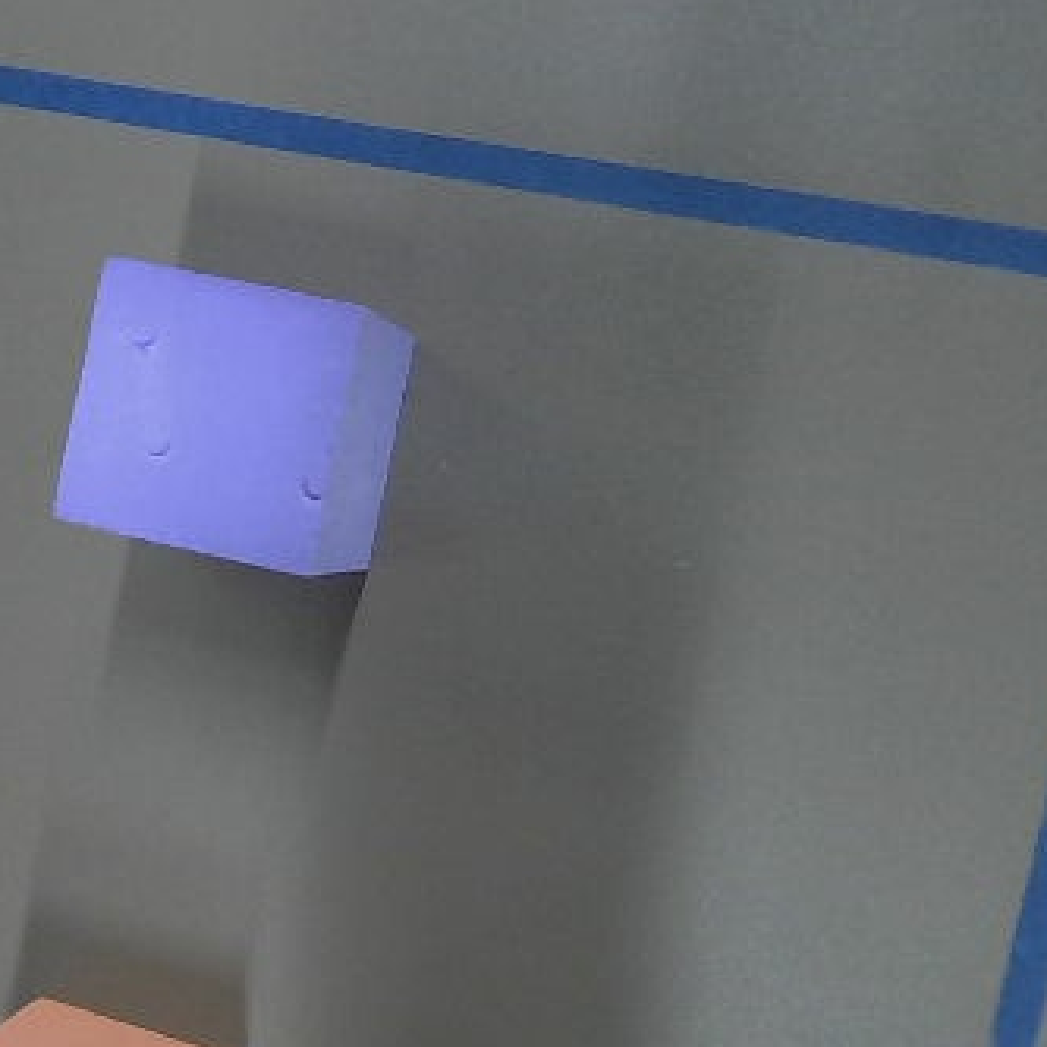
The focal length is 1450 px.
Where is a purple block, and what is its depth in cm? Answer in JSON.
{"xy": [234, 416], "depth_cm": 31.7}
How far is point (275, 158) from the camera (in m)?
0.379
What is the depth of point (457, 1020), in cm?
37.0
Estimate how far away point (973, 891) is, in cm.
34.3
